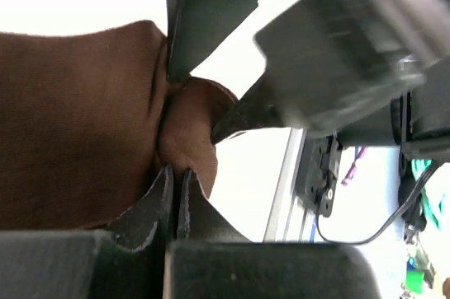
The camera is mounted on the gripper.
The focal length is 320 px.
Query: On which side, left or right, of the fingers is the dark brown fabric sock located at [46, 143]?
(1) left
(2) right
Result: 1
